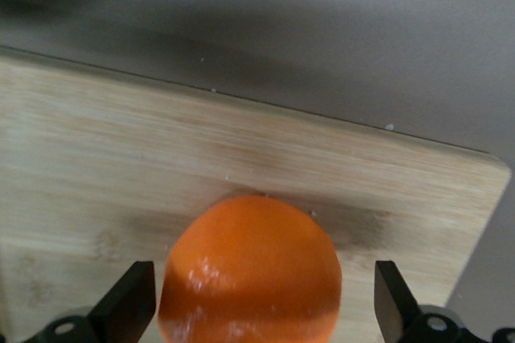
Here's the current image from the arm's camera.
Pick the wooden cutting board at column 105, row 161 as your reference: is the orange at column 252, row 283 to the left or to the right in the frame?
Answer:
right
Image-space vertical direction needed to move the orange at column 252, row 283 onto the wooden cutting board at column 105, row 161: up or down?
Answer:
up
